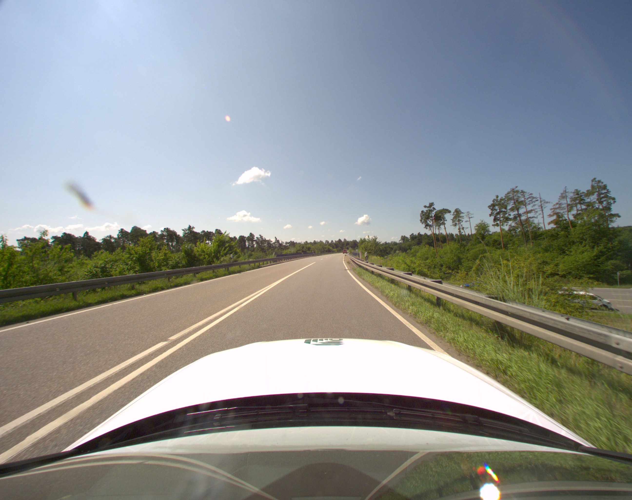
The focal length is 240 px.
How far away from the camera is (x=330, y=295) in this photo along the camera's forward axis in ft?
26.6

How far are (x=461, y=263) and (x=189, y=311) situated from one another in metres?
71.0

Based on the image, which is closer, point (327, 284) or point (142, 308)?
point (142, 308)

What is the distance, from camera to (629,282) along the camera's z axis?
44831 mm

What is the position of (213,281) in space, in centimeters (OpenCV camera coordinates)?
(-558, 171, 1236)

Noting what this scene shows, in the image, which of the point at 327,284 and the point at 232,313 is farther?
the point at 327,284

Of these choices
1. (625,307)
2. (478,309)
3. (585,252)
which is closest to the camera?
(478,309)

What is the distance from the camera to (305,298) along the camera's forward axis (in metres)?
7.58

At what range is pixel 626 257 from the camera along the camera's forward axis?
56.0 m

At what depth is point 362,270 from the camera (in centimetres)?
1536

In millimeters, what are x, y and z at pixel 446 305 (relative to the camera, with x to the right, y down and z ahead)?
(3068, 1349, 5737)

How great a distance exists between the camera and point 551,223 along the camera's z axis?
71.7m

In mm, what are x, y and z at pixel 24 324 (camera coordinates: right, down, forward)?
(-6700, 1685, 5363)

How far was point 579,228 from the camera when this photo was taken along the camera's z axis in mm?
56489

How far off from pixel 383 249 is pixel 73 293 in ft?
225

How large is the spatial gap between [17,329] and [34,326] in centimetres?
24

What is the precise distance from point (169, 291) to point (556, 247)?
81.1m

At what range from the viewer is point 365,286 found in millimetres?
9715

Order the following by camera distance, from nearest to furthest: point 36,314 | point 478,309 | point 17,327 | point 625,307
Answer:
point 478,309 → point 17,327 → point 36,314 → point 625,307

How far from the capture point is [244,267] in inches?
785

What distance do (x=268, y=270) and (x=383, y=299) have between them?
1301 centimetres

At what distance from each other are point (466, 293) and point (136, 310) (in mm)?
7886

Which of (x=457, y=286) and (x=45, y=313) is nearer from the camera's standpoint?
(x=457, y=286)
